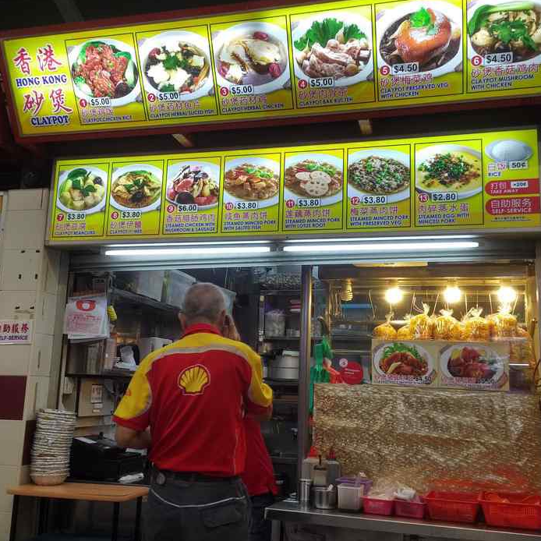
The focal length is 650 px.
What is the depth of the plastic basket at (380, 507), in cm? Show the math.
Edges: (362, 505), (394, 509)
Actual span ≈ 21.0 cm
Span in the image = √((394 − 362)² + (509 − 505)²) = 32 px
Depth = focal length × actual span / span in the image = 650 × 21.0 / 32 = 426.6 cm
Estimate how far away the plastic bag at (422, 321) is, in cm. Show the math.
Edges: (423, 303), (422, 339)
Actual span ≈ 26.6 cm
Span in the image = √((423 − 422)² + (339 − 303)²) = 36 px
Depth = focal length × actual span / span in the image = 650 × 26.6 / 36 = 480.3 cm
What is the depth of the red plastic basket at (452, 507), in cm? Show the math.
Edges: (425, 505), (479, 509)
Actual span ≈ 34.4 cm
Span in the image = √((479 − 425)² + (509 − 505)²) = 54 px
Depth = focal length × actual span / span in the image = 650 × 34.4 / 54 = 414.1 cm
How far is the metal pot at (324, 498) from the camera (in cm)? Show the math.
Edges: (329, 484), (329, 510)
Actual span ≈ 17.0 cm
Span in the image = 510 − 484 = 26 px
Depth = focal length × actual span / span in the image = 650 × 17.0 / 26 = 425.0 cm
